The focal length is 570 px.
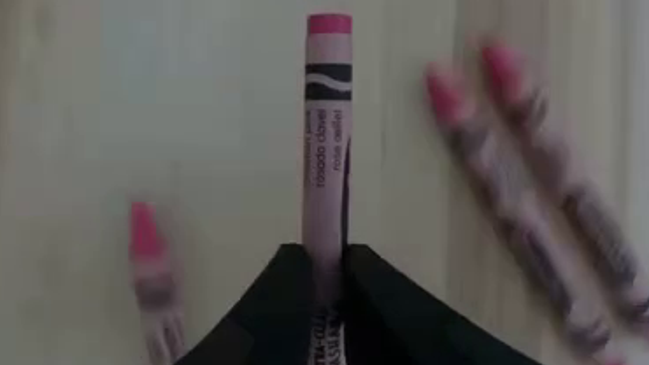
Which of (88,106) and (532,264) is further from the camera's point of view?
(532,264)

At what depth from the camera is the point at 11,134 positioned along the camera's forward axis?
0.12 meters

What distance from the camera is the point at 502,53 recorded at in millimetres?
150

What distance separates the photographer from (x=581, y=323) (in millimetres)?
155

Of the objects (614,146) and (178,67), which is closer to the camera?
(178,67)

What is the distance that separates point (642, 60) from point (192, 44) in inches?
4.82

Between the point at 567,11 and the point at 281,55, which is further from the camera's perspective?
the point at 567,11

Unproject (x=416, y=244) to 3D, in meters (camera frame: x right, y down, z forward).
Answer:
(0.022, 0.015, 0.145)

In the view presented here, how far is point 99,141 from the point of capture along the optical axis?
12.6 centimetres

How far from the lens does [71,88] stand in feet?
0.41

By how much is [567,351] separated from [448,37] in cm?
8.7

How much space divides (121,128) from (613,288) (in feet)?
0.43

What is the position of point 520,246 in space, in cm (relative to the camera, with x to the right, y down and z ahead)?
(4.9, 1.6, 15.0)

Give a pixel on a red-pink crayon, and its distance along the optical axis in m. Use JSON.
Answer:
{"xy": [325, 114], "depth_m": 0.099}

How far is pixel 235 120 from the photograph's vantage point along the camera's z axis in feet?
0.44

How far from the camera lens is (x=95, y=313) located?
0.410ft

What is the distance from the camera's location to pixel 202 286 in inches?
5.16
